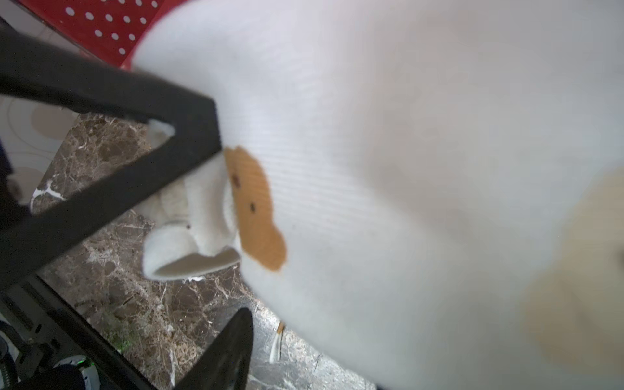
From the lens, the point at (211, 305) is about 9.3 inches away.
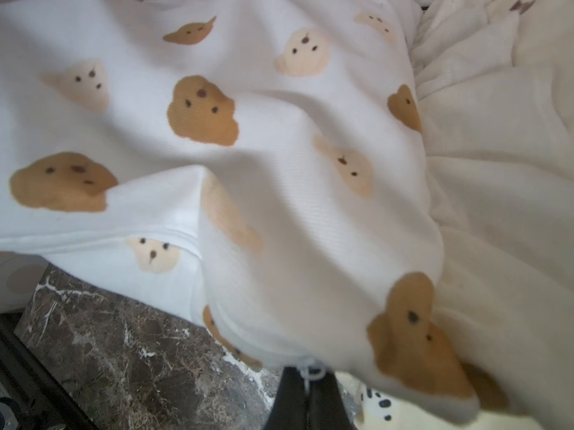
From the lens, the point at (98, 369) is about 15.1 inches away.
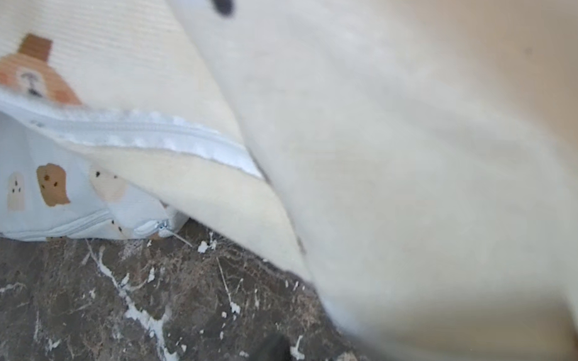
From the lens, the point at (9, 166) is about 17.2 inches away.
